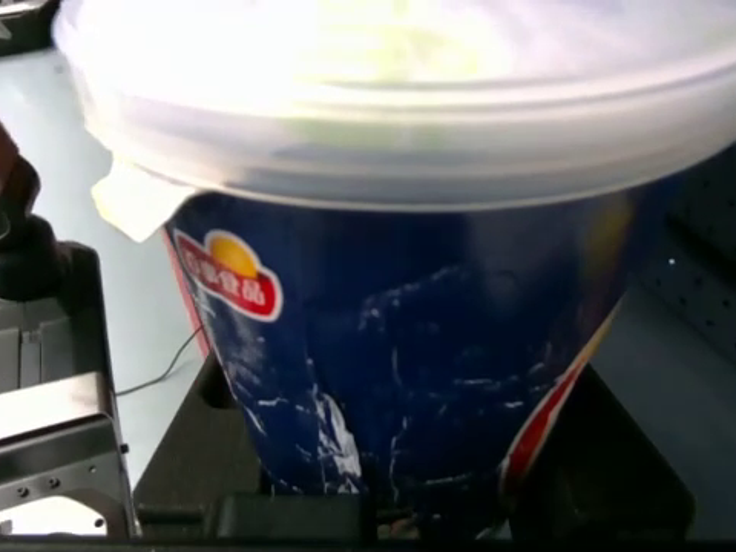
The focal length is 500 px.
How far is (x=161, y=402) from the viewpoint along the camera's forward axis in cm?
126.5

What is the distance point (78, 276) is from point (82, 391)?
0.527 ft

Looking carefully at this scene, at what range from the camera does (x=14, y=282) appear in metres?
0.516

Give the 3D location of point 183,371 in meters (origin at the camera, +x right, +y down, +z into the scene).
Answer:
(-0.495, 0.256, 1.323)

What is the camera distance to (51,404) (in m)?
0.465

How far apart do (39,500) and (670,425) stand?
52.0 centimetres

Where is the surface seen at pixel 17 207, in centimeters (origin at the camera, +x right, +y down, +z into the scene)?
(-34.3, -6.7, 47.2)

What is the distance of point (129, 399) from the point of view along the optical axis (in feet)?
4.185

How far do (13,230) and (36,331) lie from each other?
112 mm

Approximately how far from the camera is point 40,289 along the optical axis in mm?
534

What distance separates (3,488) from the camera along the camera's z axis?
0.439 meters

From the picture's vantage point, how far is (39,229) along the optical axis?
1.698ft

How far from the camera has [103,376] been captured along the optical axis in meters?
0.497

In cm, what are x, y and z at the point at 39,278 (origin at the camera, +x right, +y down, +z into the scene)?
(-35.9, 0.3, 52.9)

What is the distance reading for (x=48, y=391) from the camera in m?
0.474
